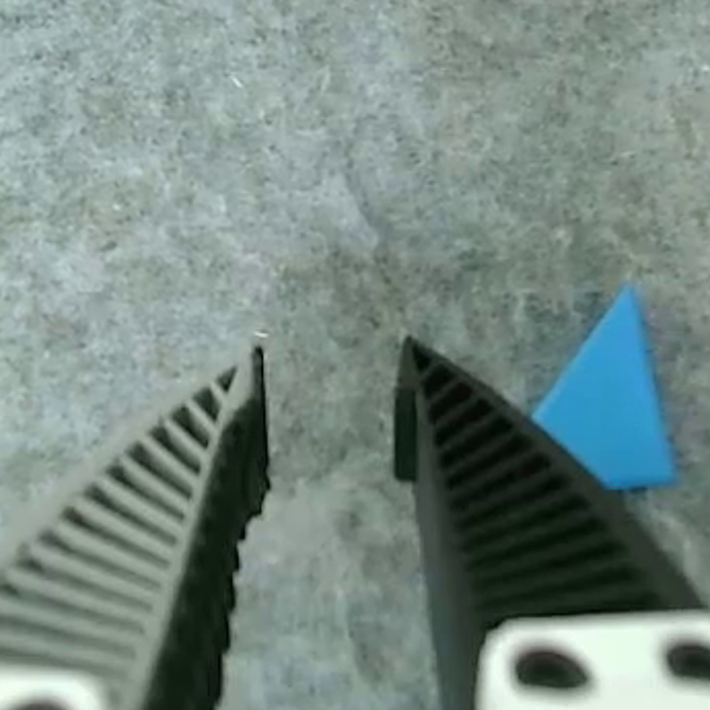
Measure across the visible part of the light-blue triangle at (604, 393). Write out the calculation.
Real span ≈ 2.1 cm
Opposite edges: (538, 407), (654, 383)
Span in pixels = √((654 − 538)² + (407 − 383)²) = 118 px
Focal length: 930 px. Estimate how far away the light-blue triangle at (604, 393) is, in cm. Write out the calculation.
Distance from the camera = focal length × real span / span in pixels = 930 × 2.1 / 118 = 16.6 cm
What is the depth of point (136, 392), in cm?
17.9
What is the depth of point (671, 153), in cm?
18.4
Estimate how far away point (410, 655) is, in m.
0.16
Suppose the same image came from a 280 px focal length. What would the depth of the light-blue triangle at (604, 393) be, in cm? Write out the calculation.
Distance from the camera = focal length × real span / span in pixels = 280 × 2.1 / 118 = 5.0 cm
